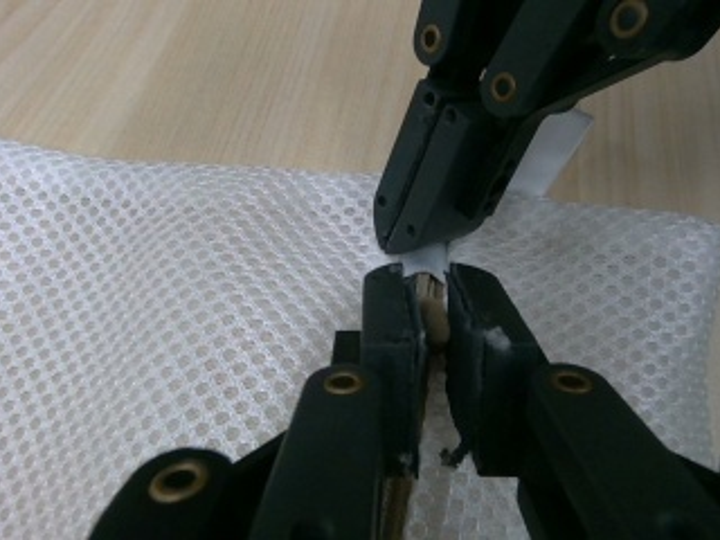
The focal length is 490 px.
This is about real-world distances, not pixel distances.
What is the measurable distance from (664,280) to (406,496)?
75mm

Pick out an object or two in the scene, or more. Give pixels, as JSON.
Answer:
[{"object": "mesh laundry bag", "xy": [136, 293]}]

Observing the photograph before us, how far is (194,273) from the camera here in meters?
0.127

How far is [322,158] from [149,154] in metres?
0.053

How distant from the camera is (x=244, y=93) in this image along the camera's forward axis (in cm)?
16.1

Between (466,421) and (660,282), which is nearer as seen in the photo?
(466,421)

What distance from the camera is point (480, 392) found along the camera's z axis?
72 mm

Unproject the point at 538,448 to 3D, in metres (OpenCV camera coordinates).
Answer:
(0.025, 0.025, 0.068)

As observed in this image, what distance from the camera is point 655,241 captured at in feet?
0.362

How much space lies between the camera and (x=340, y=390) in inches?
2.65

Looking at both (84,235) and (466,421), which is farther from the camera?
(84,235)

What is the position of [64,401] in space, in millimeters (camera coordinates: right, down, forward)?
(-68, 31, 116)

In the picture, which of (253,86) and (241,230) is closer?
(241,230)

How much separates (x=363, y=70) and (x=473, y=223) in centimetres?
7.9

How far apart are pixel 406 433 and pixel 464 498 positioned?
1.09 inches

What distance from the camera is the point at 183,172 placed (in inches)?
5.56

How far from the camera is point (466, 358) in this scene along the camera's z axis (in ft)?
0.256

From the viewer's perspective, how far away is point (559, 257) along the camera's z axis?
0.115 metres
